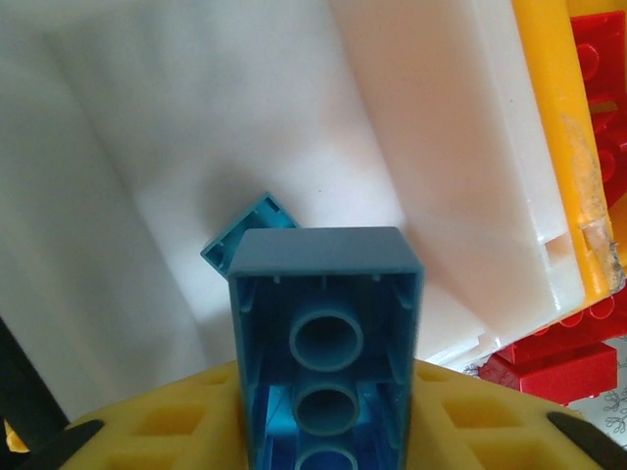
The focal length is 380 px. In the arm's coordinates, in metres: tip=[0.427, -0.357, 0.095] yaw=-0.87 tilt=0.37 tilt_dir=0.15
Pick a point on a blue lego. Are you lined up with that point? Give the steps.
Blue lego: at (325, 299)
Going straight down, the gripper lands at: (324, 375)
Offset right in the picture ≈ -0.004 m
Offset up in the picture ≈ 0.025 m
Picture right, in the arm's axes = (cos(yaw), sin(yaw)) = (cos(-0.87), sin(-0.87)) = (0.645, -0.764)
Picture up, in the arm's axes = (-sin(yaw), cos(yaw)) = (0.764, 0.645)
Move = offset right · picture right + offset up · picture up = -0.004 · (0.645, -0.764) + 0.025 · (0.764, 0.645) = (0.017, 0.019) m
Goal = tip + move = (0.427, -0.357) + (0.017, 0.019) = (0.444, -0.338) m
Length of the move = √(0.017² + 0.019²) = 0.025 m
Lined up (within 0.02 m)? 0.025 ≥ 0.02, so no
